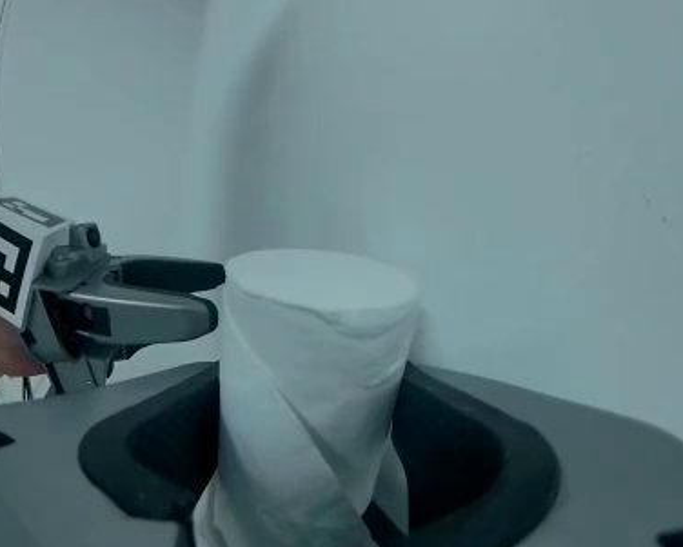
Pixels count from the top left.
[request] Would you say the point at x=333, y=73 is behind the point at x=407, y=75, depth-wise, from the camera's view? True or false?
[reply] True.
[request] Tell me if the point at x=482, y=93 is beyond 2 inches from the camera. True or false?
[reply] True.
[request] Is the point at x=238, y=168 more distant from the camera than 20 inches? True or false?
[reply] False.
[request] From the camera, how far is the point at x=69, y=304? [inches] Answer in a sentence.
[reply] It's roughly 4.7 inches from the lens.
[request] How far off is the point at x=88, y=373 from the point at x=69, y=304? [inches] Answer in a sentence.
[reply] My estimate is 2.6 inches.
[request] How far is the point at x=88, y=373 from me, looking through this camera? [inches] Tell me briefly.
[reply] Approximately 5.9 inches.
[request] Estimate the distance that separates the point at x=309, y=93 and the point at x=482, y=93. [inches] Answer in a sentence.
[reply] They're about 4.6 inches apart.
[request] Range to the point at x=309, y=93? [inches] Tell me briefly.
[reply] Maybe 5.8 inches.
